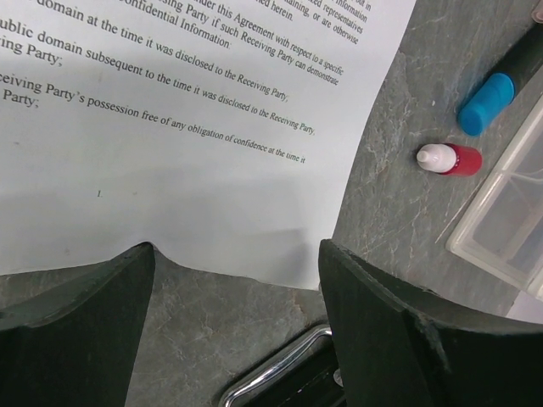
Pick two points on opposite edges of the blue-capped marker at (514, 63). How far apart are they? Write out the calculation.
Physical size ≈ 2.2 cm
Opposite edges: (505, 55), (531, 77)
Size in the image = sqrt((531 - 505)^2 + (77 - 55)^2) = 34 px
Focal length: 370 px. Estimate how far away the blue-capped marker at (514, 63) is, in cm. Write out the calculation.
Depth = focal length * physical size / size in the image = 370 * 2.2 / 34 = 23.9 cm
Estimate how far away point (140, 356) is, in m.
0.178
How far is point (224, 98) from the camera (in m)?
0.141
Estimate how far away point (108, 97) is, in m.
0.118
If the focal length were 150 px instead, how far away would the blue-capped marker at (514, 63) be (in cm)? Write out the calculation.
Depth = focal length * physical size / size in the image = 150 * 2.2 / 34 = 9.7 cm
